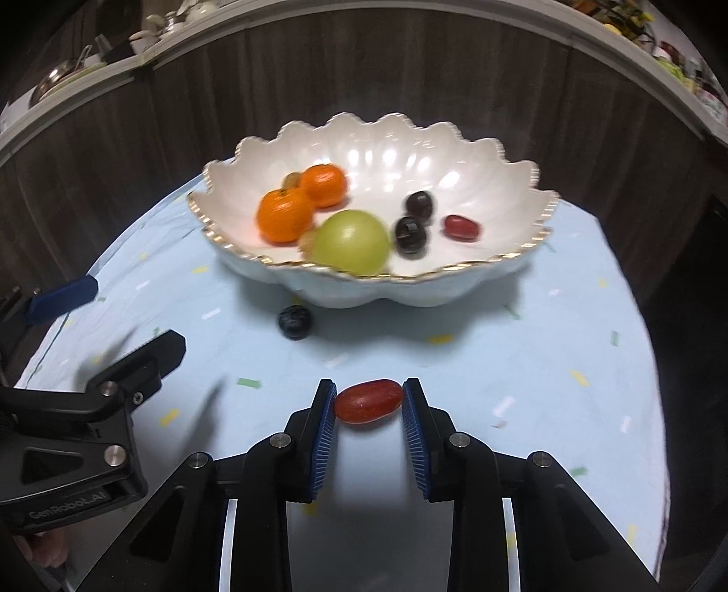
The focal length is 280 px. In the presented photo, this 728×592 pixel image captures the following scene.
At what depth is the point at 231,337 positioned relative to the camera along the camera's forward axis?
0.163m

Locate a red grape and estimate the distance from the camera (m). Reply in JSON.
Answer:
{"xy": [368, 402], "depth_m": 0.108}

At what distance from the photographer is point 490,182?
238 mm

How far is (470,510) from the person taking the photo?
0.045m

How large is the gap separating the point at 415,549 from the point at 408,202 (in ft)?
0.780

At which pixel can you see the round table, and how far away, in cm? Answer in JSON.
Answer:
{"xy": [569, 364], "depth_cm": 14.3}

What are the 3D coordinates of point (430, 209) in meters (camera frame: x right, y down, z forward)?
(0.055, -0.072, 0.223)

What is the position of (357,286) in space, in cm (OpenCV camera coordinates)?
(-0.3, -0.4, 12.1)

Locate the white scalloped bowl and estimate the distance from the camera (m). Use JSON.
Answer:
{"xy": [455, 291], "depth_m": 0.131}

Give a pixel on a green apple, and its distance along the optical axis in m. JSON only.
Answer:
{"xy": [350, 241], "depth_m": 0.154}

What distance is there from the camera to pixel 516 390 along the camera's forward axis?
0.137 meters

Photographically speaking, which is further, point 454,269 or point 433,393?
point 433,393

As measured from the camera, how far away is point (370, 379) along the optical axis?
147 mm

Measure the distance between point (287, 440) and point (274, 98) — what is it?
613 mm

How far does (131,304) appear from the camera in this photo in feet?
0.584

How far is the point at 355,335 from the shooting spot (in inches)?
6.53

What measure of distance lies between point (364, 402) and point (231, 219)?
17.4 cm

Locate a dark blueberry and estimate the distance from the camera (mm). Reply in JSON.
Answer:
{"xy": [295, 321], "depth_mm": 160}

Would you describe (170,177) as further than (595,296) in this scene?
Yes

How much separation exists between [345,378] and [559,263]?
0.689 feet

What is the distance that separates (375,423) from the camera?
130 mm
